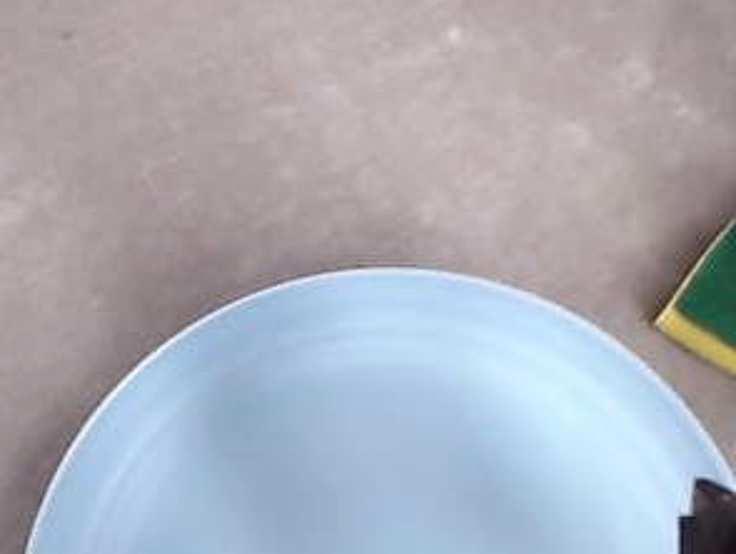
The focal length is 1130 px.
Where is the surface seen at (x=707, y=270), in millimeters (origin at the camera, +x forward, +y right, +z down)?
(367, 108, -2)

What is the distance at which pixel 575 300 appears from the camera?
15.15 inches

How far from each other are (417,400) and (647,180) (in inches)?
4.87

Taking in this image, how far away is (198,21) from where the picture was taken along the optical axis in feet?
1.53

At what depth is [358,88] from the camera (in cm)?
44.2

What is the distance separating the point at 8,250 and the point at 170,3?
5.24 inches

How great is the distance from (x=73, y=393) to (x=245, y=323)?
6.6cm

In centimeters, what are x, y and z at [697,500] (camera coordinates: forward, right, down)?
(14.1, 4.0, 2.7)

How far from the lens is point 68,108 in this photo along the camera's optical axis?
17.46 inches

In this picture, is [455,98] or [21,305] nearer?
[21,305]

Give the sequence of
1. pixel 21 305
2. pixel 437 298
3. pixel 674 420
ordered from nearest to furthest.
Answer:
1. pixel 674 420
2. pixel 437 298
3. pixel 21 305

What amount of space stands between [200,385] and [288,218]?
8.2cm

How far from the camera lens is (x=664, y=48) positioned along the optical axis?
0.45 m

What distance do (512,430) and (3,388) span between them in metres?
0.17

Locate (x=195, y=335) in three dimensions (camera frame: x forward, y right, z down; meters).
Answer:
(0.352, -0.054, 0.018)

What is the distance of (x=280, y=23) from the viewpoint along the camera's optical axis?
1.523 ft

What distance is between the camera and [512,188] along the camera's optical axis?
41.2cm

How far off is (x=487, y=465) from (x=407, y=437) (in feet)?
0.09

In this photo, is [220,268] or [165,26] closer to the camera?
[220,268]

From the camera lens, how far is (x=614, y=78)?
43.9 cm

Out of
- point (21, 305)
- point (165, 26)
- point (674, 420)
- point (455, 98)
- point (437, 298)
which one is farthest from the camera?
point (165, 26)

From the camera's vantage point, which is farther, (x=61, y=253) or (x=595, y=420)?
(x=61, y=253)

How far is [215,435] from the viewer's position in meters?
0.35
